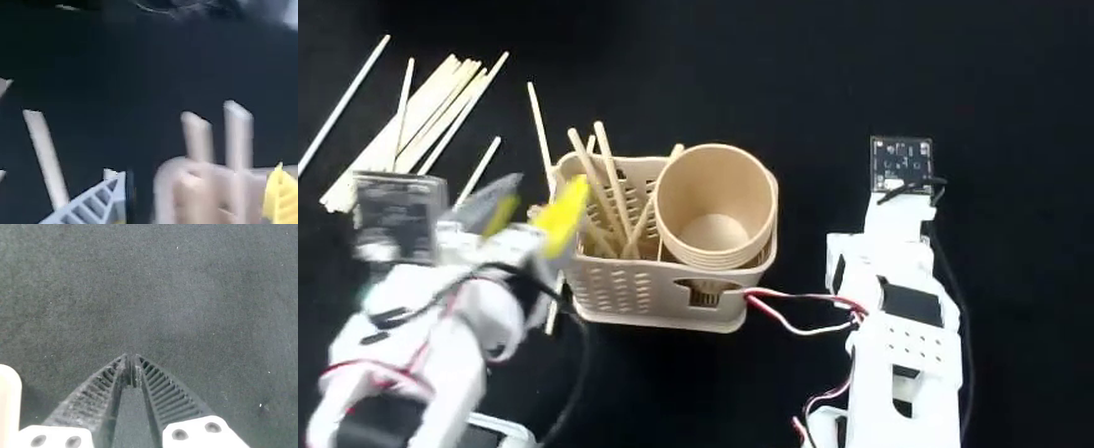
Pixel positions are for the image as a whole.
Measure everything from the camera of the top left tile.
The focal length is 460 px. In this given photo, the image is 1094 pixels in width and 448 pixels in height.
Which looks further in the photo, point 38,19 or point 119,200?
point 38,19

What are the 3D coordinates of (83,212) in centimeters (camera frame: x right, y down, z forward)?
(-1.6, 2.5, 11.4)

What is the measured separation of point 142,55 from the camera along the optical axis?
545 mm

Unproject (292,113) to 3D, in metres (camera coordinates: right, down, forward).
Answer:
(0.156, 0.002, 0.494)

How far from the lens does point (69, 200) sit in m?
0.383

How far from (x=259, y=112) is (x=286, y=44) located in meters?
0.141

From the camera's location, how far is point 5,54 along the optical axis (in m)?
0.513

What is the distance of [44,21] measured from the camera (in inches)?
22.10

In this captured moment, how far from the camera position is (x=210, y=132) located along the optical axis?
1.518 feet

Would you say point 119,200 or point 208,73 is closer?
point 119,200

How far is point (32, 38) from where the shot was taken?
0.539m

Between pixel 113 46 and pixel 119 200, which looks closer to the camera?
pixel 119 200

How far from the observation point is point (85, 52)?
53.4 centimetres

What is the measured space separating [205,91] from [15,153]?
21.5cm

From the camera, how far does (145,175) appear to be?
1.353ft

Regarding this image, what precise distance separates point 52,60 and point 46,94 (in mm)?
57

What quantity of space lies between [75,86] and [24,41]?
97mm

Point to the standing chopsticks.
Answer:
(211, 167)
